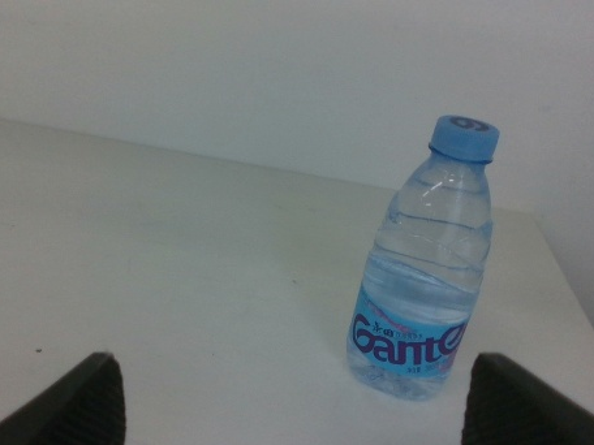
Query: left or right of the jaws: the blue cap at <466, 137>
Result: It's right for the blue cap at <466, 137>.
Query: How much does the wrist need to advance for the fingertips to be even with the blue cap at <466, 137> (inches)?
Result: Looks like 7 inches.
